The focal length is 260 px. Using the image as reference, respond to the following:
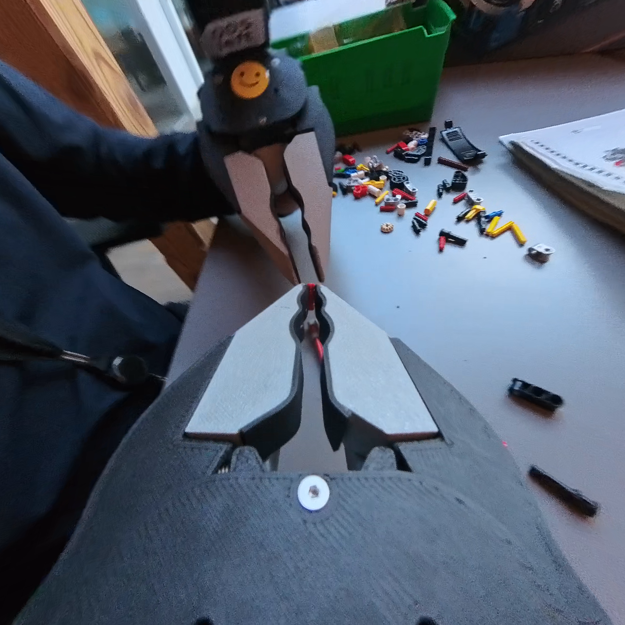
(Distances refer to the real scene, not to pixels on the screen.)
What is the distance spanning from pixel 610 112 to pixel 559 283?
0.290 m

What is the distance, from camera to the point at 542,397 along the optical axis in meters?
0.142

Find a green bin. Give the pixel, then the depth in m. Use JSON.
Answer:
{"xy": [378, 78], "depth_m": 0.348}

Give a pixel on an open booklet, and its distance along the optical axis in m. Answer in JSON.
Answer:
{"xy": [575, 169], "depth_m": 0.230}

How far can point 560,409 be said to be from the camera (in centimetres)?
14.4

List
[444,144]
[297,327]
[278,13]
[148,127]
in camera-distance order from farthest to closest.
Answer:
[278,13]
[148,127]
[444,144]
[297,327]

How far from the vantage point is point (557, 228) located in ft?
0.719

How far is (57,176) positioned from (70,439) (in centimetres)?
28.4

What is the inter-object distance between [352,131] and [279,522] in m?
0.489

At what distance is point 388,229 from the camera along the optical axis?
259 mm

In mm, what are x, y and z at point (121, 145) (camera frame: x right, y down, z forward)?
(-229, -200, 315)

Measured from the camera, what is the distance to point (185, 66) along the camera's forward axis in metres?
3.749

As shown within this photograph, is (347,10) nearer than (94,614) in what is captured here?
No

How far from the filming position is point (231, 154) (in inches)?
7.12

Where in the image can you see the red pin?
(310, 296)

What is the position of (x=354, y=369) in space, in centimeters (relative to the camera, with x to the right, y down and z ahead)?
(1.3, 1.8, 8.2)

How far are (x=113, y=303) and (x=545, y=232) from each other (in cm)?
40.1

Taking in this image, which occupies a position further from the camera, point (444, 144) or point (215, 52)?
point (444, 144)

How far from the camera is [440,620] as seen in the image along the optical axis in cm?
3.6

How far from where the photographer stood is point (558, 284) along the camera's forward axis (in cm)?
18.8
